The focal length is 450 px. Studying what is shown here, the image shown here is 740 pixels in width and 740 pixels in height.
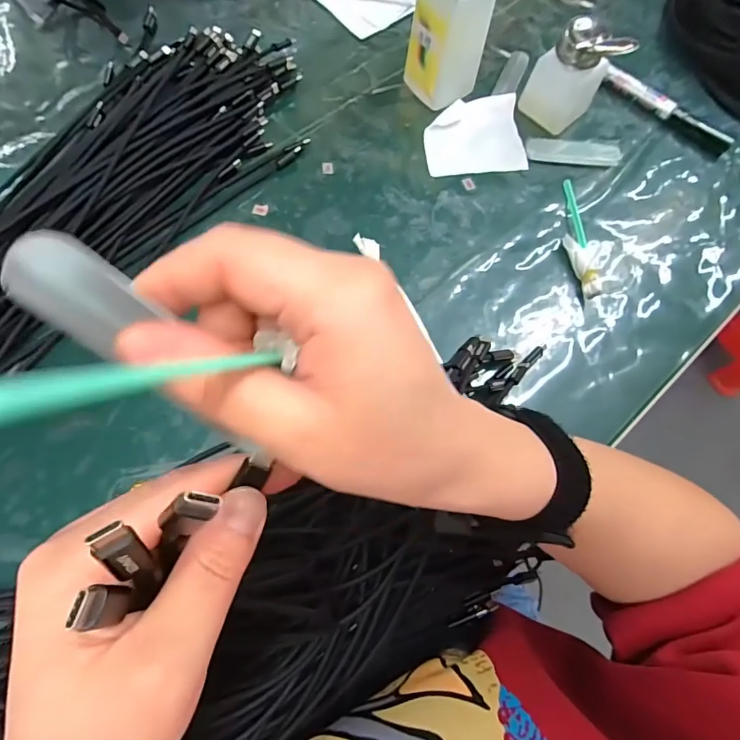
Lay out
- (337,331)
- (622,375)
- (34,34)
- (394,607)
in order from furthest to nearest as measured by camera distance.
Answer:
(34,34)
(622,375)
(394,607)
(337,331)

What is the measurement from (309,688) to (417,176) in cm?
40.3

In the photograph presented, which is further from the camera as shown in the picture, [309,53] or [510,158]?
[309,53]

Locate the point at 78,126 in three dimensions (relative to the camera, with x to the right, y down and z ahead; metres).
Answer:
(-0.261, -0.218, 0.402)

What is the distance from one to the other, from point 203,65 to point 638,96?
16.81 inches

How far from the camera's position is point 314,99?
44.4 centimetres

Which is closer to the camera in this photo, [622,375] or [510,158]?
[622,375]

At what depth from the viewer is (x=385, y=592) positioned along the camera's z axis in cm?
26.6

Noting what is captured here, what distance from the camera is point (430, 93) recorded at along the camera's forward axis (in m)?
0.42

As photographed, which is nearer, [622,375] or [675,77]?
[622,375]

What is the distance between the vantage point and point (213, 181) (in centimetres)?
39.8

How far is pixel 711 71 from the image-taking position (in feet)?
1.53

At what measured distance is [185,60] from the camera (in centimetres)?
42.2

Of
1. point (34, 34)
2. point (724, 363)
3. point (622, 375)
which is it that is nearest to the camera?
point (622, 375)

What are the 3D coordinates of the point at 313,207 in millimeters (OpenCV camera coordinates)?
(-50, -144, 397)

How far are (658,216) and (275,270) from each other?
44.6 cm

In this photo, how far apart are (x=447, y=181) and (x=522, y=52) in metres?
0.18

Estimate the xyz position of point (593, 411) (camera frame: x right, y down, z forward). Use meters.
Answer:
(0.176, 0.033, 0.352)

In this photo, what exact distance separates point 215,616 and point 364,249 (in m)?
0.30

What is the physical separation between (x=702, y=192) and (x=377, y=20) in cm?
37.9

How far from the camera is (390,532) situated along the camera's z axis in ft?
0.89

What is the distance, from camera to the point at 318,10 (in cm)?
48.8

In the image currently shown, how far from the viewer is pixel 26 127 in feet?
1.36
